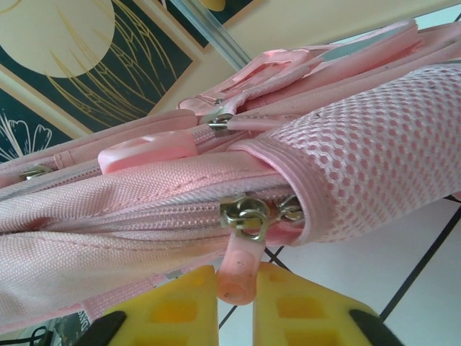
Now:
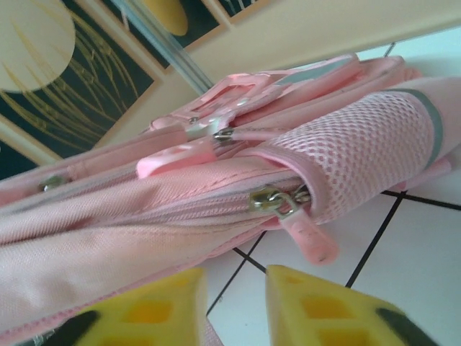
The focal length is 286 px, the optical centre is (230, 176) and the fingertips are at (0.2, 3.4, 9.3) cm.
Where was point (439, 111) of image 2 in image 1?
out of view
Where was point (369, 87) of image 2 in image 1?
[425, 60]
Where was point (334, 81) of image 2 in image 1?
[379, 56]
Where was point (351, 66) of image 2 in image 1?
[403, 36]
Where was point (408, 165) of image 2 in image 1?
out of view
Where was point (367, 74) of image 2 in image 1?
[428, 45]
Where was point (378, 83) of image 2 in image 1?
[439, 56]
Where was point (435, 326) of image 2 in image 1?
out of view
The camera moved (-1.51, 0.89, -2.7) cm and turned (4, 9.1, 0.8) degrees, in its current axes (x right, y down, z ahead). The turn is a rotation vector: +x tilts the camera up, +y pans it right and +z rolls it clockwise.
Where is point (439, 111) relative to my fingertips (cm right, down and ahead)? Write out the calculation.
Match in image 1: out of view, so can't triangulate
Estimated depth ≈ 13.5 cm
Right of the camera = (x - centre x) · depth / focal length = (439 - 230) · 13.5 / 286 = 9.9 cm
Down from the camera = (y - centre y) · depth / focal length = (111 - 176) · 13.5 / 286 = -3.1 cm
From the fingertips = (right, down, depth) - fingertips = (9.9, -3.1, 13.5) - (0.2, 3.4, 9.3) = (9.7, -6.5, 4.2) cm
Would closing now pinch that exact spot? no
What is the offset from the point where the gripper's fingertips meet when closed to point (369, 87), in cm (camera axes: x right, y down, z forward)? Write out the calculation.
Match in image 1: (425, 60)
Lens distortion: small
With the camera's turn undone = (425, 60) rotated by (-4, -9.1, -0.8) degrees = (360, 89)
Disparity in x = 360 - 369 = -9 px, too small to triangulate
Estimated depth ≈ 19.6 cm
Right of the camera ≈ 9.7 cm
Down from the camera ≈ -6.1 cm
From the fingertips = (right, down, depth) - fingertips = (9.7, -6.1, 19.6) - (0.2, 3.4, 9.3) = (9.5, -9.5, 10.3) cm
Would closing now pinch that exact spot? no
